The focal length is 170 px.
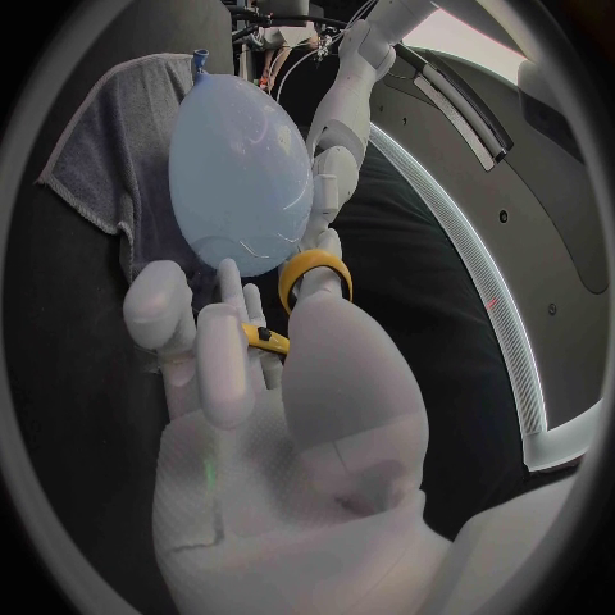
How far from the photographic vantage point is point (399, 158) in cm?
144.0

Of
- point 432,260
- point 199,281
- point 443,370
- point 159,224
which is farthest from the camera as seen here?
point 432,260

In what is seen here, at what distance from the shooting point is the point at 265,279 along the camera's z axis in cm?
82.3

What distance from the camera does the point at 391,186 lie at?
1.33 m

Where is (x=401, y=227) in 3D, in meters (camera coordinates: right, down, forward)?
(0.731, -0.472, 1.106)

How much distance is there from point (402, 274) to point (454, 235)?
72.5 centimetres

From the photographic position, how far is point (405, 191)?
4.316 ft

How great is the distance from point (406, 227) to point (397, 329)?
2.332 ft

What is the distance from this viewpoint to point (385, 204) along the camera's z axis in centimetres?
119.6

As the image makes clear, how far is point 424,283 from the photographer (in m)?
0.92

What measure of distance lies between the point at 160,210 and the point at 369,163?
193.3cm

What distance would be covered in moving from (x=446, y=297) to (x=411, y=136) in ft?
4.64

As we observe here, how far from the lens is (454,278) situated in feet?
3.11

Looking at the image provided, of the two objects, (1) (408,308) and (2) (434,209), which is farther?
(2) (434,209)

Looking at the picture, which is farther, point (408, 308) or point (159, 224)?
point (408, 308)

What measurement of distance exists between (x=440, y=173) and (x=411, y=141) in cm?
46.8

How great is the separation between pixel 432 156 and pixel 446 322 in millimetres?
1252

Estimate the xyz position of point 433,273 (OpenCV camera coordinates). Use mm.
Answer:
(880, -180, 959)

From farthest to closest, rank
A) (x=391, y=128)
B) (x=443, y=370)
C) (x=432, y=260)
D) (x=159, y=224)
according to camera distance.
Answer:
(x=391, y=128) > (x=432, y=260) > (x=443, y=370) > (x=159, y=224)

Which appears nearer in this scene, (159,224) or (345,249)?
(159,224)

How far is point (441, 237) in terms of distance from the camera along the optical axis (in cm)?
110.2

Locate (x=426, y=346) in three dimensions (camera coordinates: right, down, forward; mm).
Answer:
(657, 170, 777)

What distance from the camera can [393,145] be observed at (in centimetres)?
145.8
